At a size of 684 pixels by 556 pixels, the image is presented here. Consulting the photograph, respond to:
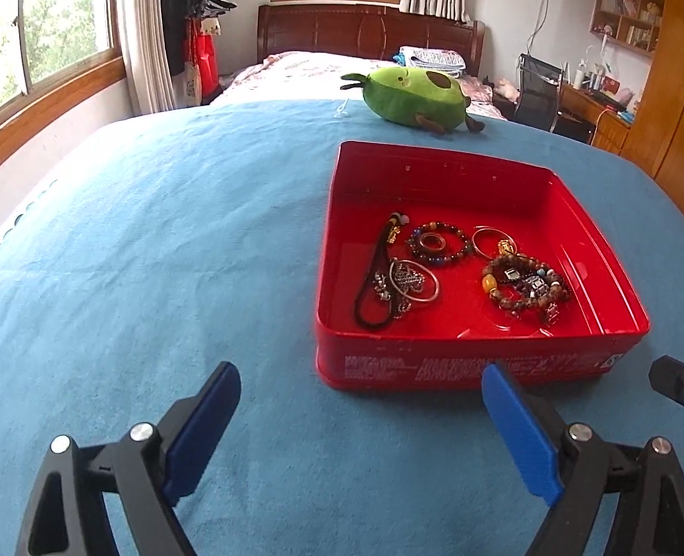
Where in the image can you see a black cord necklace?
(376, 287)

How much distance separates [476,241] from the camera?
1.041 feet

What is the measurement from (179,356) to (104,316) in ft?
0.32

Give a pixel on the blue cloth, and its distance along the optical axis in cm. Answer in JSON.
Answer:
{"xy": [147, 250], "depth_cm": 29.6}

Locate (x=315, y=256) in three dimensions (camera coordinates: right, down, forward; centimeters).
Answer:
(-2.4, -1.9, 29.3)

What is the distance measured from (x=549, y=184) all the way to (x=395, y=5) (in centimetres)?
252.7

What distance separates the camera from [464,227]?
33.1 cm

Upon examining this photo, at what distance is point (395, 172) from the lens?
33.5cm

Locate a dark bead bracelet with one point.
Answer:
(437, 246)

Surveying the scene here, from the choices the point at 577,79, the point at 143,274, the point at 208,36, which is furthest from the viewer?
the point at 577,79

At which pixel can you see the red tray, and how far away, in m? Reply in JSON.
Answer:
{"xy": [466, 364], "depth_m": 0.178}

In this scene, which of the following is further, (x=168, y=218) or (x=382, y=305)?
(x=168, y=218)

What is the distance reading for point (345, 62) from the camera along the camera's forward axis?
1942mm

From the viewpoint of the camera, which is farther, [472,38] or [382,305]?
[472,38]

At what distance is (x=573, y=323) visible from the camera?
245mm

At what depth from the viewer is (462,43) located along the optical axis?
201.2 centimetres

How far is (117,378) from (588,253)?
1.413ft

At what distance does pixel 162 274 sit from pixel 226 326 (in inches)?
3.76

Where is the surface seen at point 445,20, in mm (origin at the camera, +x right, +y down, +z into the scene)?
(782, -2044, 1894)

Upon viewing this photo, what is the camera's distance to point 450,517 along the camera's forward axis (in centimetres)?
15.0

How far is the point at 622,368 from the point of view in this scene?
21.1 centimetres
